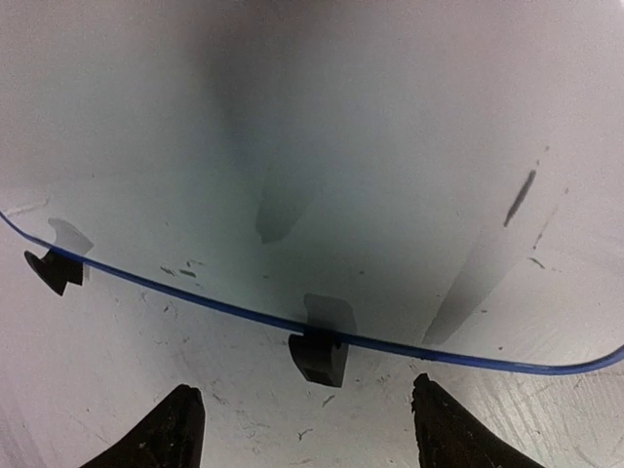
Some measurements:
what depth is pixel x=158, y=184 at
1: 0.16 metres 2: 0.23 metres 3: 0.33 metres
1

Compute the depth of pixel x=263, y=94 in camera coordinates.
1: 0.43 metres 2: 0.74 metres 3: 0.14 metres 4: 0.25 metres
3

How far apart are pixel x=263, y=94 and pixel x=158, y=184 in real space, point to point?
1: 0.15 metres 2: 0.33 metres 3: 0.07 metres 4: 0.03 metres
3

